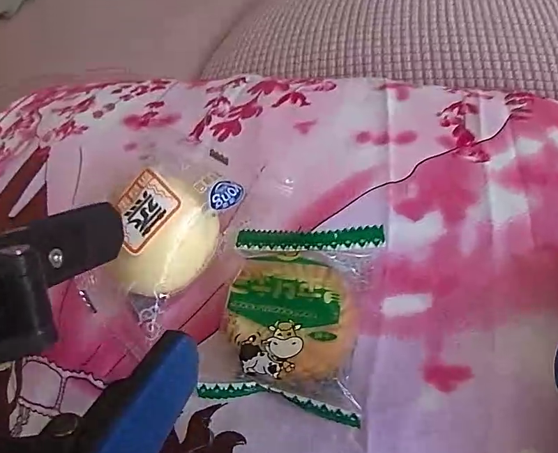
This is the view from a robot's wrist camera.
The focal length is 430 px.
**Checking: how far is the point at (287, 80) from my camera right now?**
27.8 cm.

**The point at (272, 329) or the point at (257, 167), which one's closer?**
The point at (272, 329).

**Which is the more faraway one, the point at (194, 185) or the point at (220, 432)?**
The point at (194, 185).

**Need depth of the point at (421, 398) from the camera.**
13.9 cm.

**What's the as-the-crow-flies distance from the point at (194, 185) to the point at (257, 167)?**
5.8 cm.

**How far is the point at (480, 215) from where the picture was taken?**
17.4 cm.

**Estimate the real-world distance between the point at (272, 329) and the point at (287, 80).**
18.3 cm.

